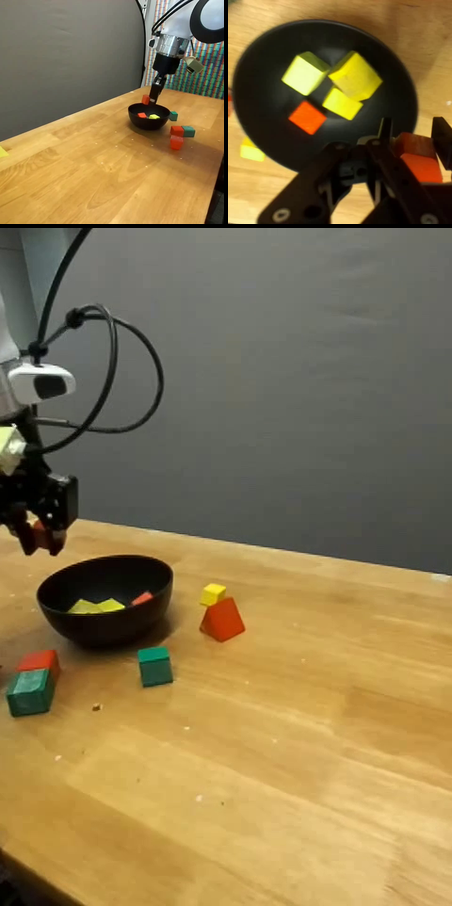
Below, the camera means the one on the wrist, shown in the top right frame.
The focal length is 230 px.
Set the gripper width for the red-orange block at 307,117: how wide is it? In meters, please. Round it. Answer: 0.03 m
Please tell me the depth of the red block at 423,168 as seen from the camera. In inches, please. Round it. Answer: 5 in
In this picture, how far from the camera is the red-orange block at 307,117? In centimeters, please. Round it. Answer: 27 cm
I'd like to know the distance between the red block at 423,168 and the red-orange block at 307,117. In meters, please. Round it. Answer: 0.17 m
